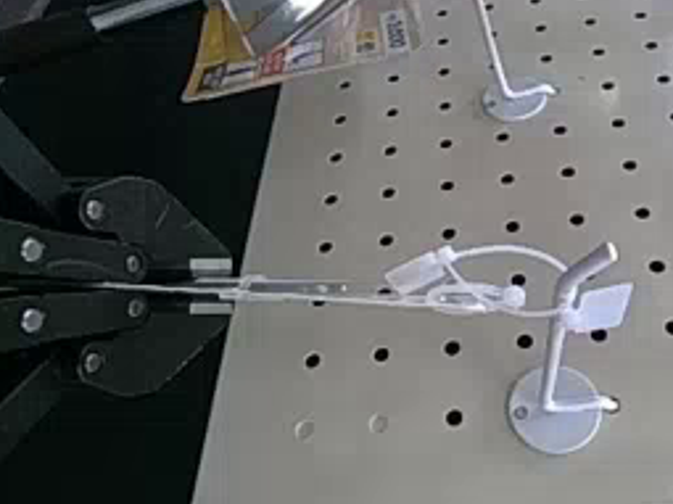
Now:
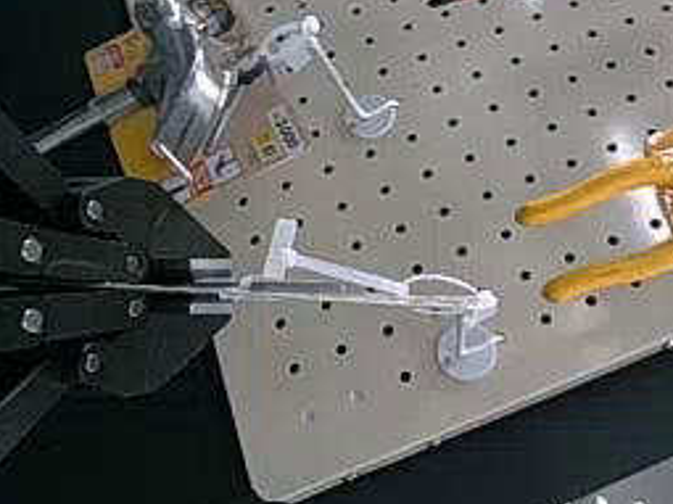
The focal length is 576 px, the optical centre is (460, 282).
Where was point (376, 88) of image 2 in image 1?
[533, 71]
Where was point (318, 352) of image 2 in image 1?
[349, 349]
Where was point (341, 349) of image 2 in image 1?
[381, 354]
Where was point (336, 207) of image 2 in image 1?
[440, 185]
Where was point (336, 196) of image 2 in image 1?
[444, 174]
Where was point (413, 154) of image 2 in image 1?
[555, 147]
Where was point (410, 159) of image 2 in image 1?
[550, 152]
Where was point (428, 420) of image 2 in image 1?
[468, 494]
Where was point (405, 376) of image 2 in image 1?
[454, 416]
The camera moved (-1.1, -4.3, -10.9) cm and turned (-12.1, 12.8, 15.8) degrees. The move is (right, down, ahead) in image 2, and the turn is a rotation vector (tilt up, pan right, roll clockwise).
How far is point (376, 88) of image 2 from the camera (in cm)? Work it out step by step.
In image 1: (533, 71)
Lens distortion: small
Without the rotation = (533, 71) rotated by (12.1, -12.8, -15.8) degrees = (320, -78)
Shift in y = -78 - 88 = -166 px
Pixels from centre = -78 - 282 = -360 px
Depth = (focal length · move down - pixels from centre · move ahead) / shift = (576 · (-4.3) - (-360) · (-10.9)) / (-166) = (-2476.8 - 3924) / (-166) = -6400.8 / (-166) = 38.6 cm
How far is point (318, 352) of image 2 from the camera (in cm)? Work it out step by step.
In image 1: (349, 349)
Lens distortion: small
Without the rotation = (349, 349) rotated by (12.1, -12.8, -15.8) degrees = (217, 276)
Shift in x = 217 - 318 = -101 px
Pixels from centre = 217 - 460 = -243 px
Depth = (focal length · move right - pixels from centre · move ahead) / shift = (576 · (-1.1) - (-243) · (-10.9)) / (-101) = (-633.6 - 2648.7) / (-101) = -3282.3 / (-101) = 32.5 cm
